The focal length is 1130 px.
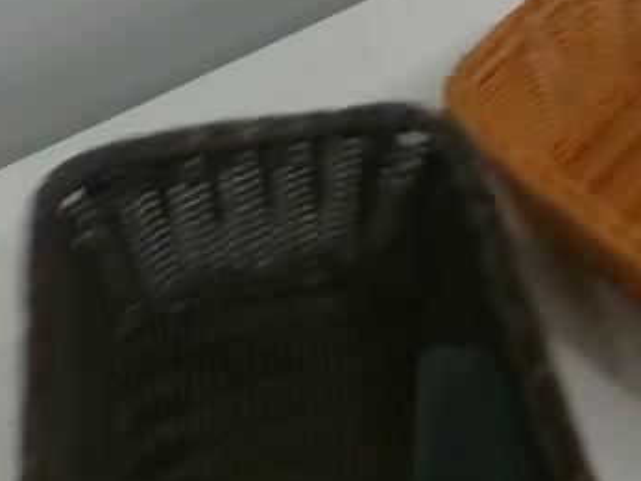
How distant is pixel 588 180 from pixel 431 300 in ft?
0.391

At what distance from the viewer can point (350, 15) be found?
0.719 metres

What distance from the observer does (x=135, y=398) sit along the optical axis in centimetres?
53.7

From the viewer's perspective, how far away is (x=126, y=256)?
1.779 ft

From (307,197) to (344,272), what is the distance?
0.169 feet

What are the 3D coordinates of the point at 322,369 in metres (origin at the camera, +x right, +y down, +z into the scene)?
(0.001, 0.061, 0.546)

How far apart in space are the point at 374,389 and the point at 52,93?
0.309m

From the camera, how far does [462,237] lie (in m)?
0.503

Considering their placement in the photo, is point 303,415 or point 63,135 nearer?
point 303,415

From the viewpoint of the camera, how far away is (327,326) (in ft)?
1.845

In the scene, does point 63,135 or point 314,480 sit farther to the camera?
point 63,135

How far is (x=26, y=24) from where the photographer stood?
660mm

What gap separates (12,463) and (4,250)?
13.2 centimetres

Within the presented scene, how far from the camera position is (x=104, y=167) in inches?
19.96

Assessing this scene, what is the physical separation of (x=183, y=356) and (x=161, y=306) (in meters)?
0.030

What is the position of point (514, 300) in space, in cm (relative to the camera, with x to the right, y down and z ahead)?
(7.8, 2.4, 46.5)

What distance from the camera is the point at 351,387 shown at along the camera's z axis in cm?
53.8

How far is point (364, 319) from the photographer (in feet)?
1.846

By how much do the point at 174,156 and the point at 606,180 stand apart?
231 millimetres

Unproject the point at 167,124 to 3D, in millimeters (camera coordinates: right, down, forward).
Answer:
(-92, -69, 670)
